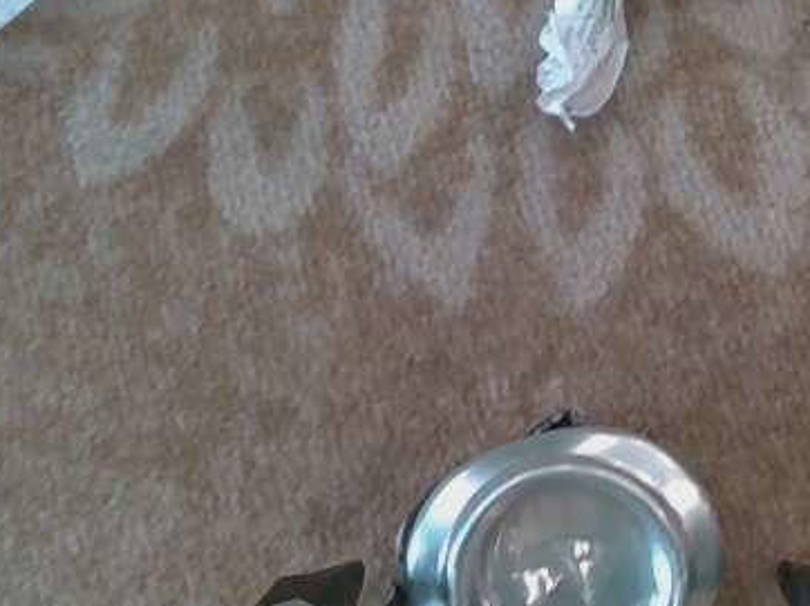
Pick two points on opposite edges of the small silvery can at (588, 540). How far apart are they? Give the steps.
True size ≈ 7.0 cm
Opposite edges: (399, 540), (719, 540)
Size in pixels = 719 - 399 = 320 px
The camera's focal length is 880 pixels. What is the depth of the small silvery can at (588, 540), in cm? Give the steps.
Depth = focal length * true size / size in pixels = 880 * 7.0 / 320 = 19.2 cm
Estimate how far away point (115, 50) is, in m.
0.253
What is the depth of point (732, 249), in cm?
24.0
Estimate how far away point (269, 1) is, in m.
0.255
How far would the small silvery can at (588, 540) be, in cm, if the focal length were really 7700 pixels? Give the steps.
Depth = focal length * true size / size in pixels = 7700 * 7.0 / 320 = 168.4 cm
